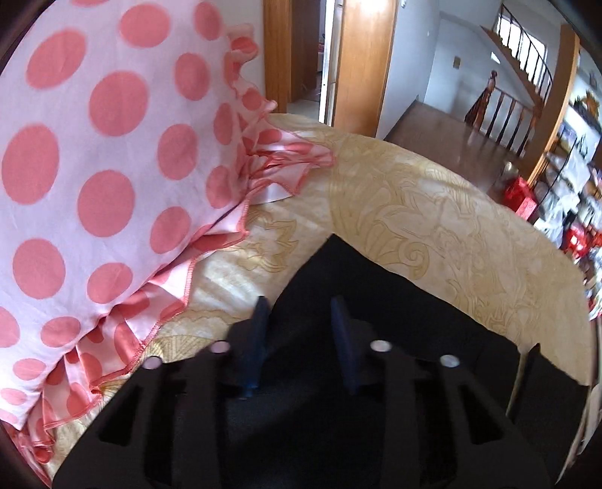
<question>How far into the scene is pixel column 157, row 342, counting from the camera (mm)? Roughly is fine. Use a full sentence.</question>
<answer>In this image, the depth of pixel column 157, row 342 is roughly 93 mm.</answer>
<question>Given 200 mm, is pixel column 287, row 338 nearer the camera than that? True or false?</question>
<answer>True</answer>
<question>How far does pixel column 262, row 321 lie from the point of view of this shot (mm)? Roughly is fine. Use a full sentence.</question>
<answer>From the viewpoint of this photo, pixel column 262, row 321 is 91 mm away.</answer>
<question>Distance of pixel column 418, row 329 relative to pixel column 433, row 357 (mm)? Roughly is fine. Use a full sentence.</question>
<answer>The distance from pixel column 433, row 357 to pixel column 418, row 329 is 17 mm.</answer>
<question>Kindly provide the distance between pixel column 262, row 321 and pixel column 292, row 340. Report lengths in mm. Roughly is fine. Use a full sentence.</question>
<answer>distance from pixel column 262, row 321 to pixel column 292, row 340 is roughly 19 mm</answer>
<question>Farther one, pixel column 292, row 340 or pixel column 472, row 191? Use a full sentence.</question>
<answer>Seen from the camera, of pixel column 292, row 340 and pixel column 472, row 191 the further one is pixel column 472, row 191.</answer>
